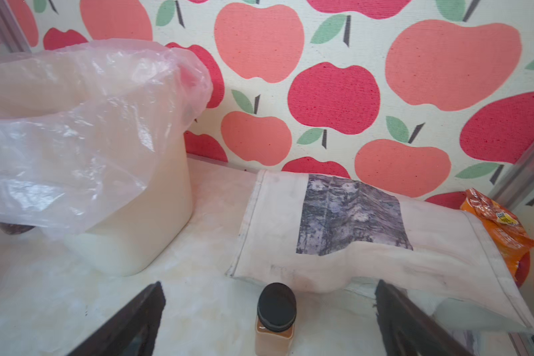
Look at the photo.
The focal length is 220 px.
Q: If I'm looking through this camera, how far away is the lid located at (276, 303)?
Options: 467mm | 243mm
A: 243mm
Q: How far must the end effector travel sideways and vertically to aim directly at the lid located at (276, 303)?
Options: right by 8mm; down by 141mm | right by 8mm; up by 141mm
A: right by 8mm; down by 141mm
